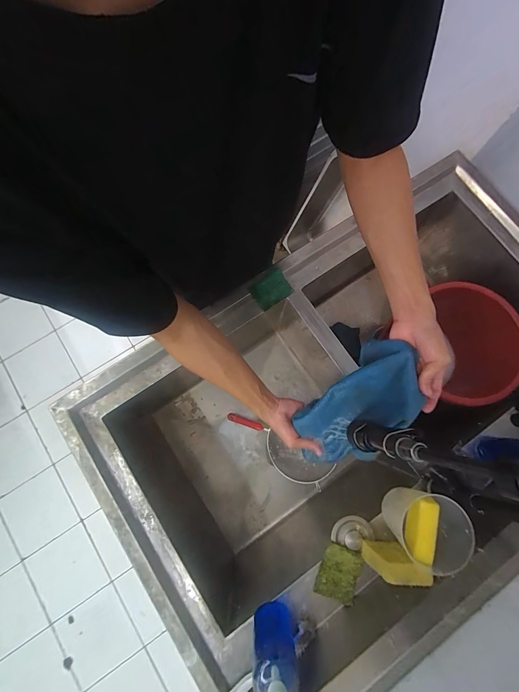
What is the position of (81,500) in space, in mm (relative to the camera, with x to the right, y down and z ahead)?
(-857, 744, 1390)

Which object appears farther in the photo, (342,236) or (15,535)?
(15,535)

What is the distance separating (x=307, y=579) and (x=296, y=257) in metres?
0.695

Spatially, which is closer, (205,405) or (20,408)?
(205,405)

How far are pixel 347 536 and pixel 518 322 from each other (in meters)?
0.642

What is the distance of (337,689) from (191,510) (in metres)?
0.502

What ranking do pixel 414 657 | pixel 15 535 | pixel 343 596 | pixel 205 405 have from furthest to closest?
1. pixel 15 535
2. pixel 205 405
3. pixel 343 596
4. pixel 414 657

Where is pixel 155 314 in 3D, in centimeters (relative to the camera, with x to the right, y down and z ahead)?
(-16.5, -5.0, 45.7)

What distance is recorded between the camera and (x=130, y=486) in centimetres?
58.9

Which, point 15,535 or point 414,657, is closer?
point 414,657

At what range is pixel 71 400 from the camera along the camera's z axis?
0.628m

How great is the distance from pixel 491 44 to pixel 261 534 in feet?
4.330

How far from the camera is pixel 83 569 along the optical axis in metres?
1.314

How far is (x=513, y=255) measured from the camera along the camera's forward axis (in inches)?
28.78

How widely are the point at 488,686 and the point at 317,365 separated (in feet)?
2.414

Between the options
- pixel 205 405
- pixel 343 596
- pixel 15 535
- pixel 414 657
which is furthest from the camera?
pixel 15 535

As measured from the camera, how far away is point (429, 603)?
0.469 metres

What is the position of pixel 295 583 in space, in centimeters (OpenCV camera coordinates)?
(7.2, 47.4, 57.5)

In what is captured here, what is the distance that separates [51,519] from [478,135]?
6.651ft

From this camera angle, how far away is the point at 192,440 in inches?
35.58

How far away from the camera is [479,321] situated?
710 millimetres

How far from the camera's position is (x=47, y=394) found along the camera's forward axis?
1479 millimetres

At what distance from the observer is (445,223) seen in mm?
812
